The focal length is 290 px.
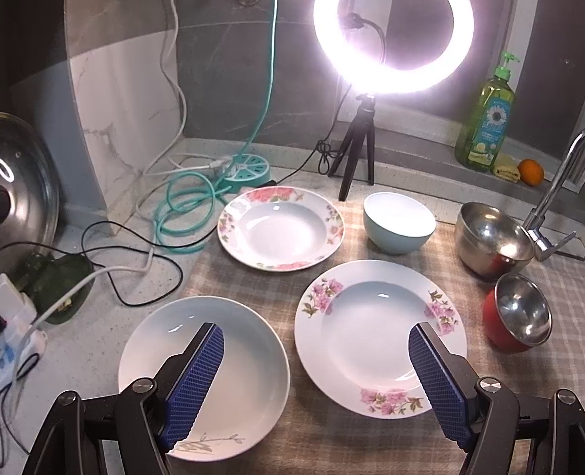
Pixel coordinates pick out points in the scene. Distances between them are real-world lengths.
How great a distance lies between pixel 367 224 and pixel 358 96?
25.0cm

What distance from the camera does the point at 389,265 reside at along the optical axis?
362 mm

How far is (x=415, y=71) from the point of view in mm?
392

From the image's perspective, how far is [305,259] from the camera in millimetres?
376

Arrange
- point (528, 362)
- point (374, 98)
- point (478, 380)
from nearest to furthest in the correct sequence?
point (478, 380), point (528, 362), point (374, 98)

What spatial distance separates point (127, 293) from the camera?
37.5 centimetres

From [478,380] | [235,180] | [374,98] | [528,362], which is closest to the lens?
[478,380]

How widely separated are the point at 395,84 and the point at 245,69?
300mm

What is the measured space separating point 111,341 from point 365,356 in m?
0.324

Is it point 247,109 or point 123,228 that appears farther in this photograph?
point 247,109

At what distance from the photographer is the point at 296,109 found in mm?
559

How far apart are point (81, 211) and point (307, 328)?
46.7 centimetres

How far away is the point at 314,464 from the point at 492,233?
43.3cm

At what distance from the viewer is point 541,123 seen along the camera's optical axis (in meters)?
0.529

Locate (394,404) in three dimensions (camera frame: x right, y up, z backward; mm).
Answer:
(96, -161, -233)

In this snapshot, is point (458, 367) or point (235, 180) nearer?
point (458, 367)

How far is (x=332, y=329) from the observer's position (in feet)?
1.015

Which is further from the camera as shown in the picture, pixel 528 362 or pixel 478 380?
pixel 528 362

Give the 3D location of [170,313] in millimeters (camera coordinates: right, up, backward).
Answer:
(-137, -84, -297)

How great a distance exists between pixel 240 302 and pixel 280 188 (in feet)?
0.668

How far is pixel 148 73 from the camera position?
1.478 feet

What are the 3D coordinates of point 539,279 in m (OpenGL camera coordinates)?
(0.441, -0.073, -0.378)

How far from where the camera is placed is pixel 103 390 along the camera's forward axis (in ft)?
0.869
